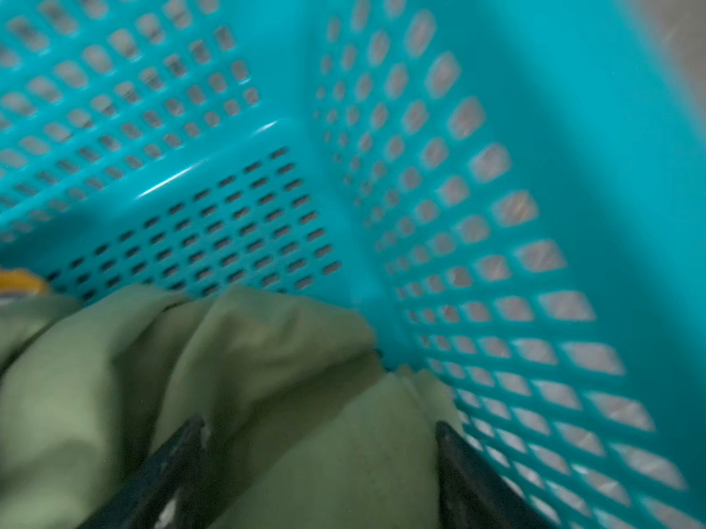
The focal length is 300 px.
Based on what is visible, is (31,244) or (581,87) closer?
(581,87)

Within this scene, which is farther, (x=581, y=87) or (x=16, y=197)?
(x=16, y=197)

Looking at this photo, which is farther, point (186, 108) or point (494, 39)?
point (186, 108)

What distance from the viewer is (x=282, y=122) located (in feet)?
0.57

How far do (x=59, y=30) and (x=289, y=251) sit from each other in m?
0.13

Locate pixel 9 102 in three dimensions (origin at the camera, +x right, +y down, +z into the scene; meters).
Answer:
(-0.146, -0.065, 0.109)

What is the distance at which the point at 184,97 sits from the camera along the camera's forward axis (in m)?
0.14

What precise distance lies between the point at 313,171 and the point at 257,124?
4.3cm

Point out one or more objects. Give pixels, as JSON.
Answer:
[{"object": "teal basket", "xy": [508, 229]}]

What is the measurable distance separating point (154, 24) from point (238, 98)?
47 millimetres

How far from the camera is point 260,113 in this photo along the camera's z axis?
169 millimetres

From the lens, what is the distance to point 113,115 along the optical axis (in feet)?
0.43

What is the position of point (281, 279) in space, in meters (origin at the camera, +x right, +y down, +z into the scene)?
(-0.044, 0.009, 0.174)

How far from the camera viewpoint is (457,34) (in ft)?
0.23

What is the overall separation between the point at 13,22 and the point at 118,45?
0.03m

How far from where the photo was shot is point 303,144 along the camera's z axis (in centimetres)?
17.5

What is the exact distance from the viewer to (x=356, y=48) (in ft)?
0.34

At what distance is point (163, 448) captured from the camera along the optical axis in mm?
74
